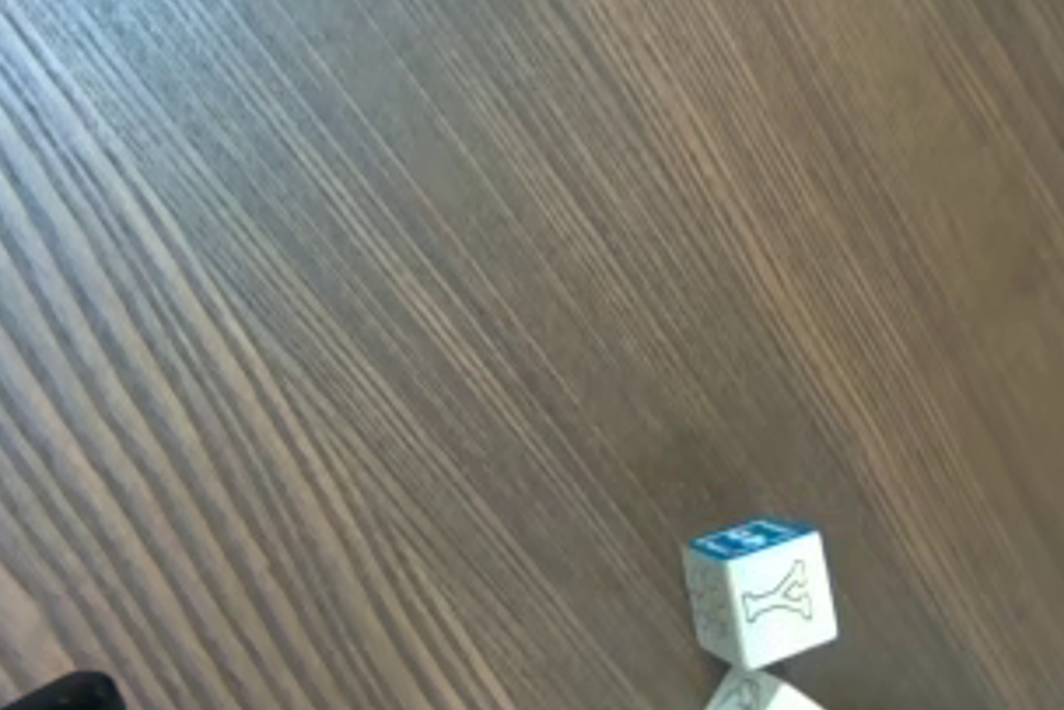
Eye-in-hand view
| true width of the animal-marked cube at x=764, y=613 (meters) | 0.037 |
